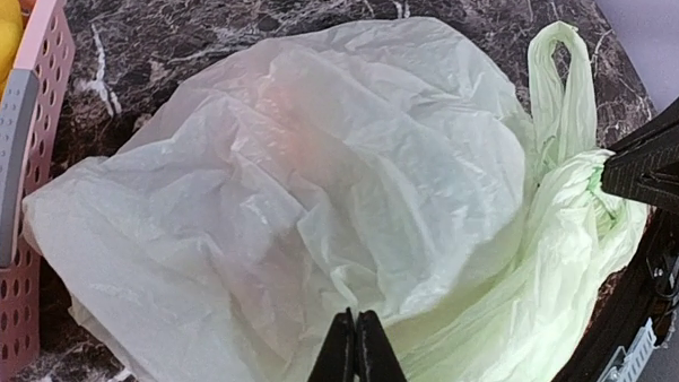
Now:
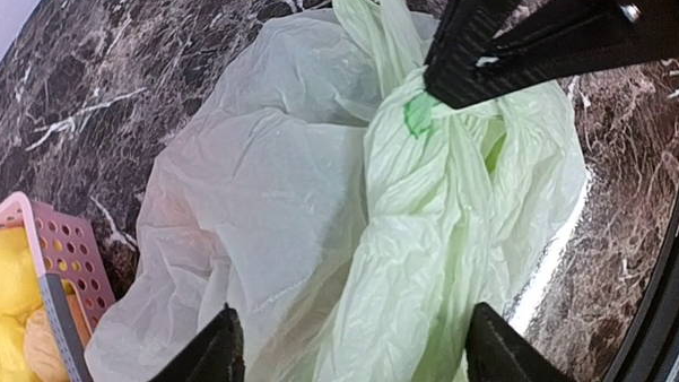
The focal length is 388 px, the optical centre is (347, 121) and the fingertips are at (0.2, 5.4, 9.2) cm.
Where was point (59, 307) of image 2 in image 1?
[23, 115]
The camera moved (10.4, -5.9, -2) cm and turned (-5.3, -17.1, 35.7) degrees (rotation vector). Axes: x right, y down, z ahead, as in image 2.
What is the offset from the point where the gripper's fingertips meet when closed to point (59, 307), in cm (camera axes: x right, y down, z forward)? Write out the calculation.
Match in image 1: (23, 115)
Lens distortion: too large to triangulate
Depth ≈ 17.0 cm
Right of the camera ≈ -17.4 cm
Down from the camera ≈ 11.3 cm
Offset = (right, down, depth) − fingertips = (-17.4, 11.3, 17.0) − (0.2, 5.4, 9.2) = (-17.6, 5.9, 7.8) cm
If I closed now, would that point be between the fingertips? no
